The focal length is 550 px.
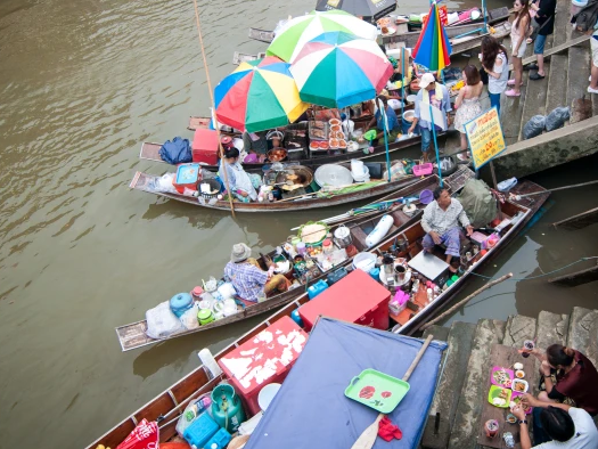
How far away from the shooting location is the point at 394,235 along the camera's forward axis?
29.1ft

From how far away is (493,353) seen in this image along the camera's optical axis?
5.88 m

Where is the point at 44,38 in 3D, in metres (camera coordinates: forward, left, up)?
(16.46, 7.20, 5.34)

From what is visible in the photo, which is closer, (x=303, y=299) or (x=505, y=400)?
(x=505, y=400)

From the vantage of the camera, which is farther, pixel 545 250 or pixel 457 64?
pixel 457 64

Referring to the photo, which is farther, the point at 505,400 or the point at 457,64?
the point at 457,64

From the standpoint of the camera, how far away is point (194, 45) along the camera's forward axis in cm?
1520

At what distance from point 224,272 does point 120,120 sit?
6176 millimetres

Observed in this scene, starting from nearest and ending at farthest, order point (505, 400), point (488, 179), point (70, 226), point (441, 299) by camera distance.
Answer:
point (505, 400) < point (441, 299) < point (488, 179) < point (70, 226)

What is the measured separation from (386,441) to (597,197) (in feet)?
22.5

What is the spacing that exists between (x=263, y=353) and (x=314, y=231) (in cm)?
260

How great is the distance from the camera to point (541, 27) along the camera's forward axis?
10.5 meters

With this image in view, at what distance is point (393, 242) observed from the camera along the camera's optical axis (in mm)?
8865

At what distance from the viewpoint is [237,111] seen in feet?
32.4

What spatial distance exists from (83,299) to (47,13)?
11.4 m

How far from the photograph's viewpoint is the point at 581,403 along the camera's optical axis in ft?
16.7

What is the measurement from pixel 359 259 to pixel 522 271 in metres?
2.68

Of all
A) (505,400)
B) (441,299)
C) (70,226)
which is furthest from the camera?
(70,226)

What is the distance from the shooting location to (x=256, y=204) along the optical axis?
10.4 m

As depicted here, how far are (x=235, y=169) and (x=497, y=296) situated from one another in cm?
519

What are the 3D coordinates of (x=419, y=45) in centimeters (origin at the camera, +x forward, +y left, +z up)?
(883, -198, 295)

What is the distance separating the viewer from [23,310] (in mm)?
10041

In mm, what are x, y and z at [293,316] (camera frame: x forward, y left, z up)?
(8101, 67, -1322)
